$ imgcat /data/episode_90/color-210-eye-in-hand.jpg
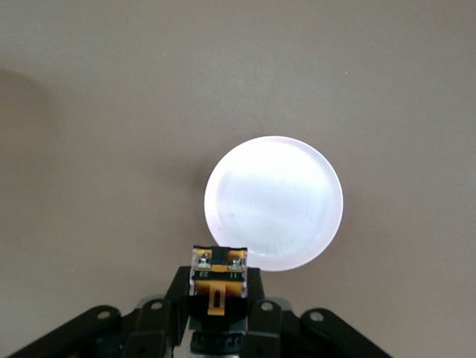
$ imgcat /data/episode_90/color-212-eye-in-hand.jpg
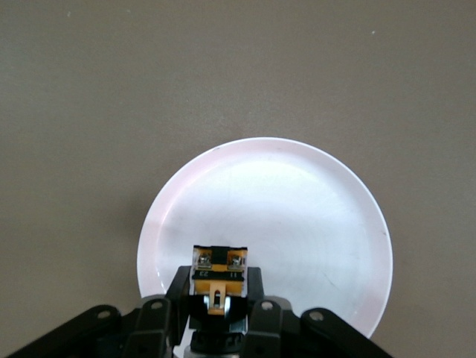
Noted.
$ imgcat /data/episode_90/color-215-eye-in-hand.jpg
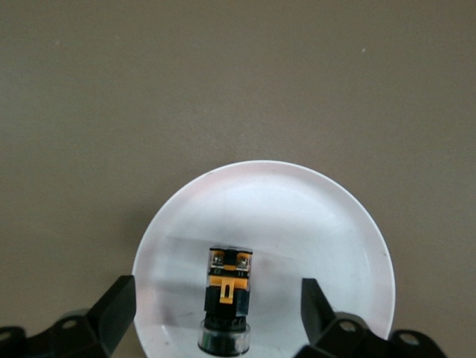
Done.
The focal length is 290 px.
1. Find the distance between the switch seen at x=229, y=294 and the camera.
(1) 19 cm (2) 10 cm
(1) 19 cm
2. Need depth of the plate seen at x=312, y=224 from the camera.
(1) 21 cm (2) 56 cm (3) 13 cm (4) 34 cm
(1) 21 cm
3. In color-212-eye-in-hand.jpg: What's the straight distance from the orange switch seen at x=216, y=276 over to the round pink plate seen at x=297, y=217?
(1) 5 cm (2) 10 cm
(2) 10 cm
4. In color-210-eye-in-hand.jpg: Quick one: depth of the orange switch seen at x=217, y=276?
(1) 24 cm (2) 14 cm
(2) 14 cm
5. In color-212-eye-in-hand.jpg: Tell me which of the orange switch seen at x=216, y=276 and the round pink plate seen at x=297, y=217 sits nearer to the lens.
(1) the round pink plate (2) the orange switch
(2) the orange switch
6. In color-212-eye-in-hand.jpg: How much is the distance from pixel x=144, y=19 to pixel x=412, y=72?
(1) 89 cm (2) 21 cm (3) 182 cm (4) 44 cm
(2) 21 cm
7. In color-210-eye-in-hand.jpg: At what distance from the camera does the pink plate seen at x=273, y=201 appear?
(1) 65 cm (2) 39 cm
(2) 39 cm
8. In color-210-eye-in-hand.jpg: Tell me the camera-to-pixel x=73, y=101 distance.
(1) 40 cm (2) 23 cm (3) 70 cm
(1) 40 cm
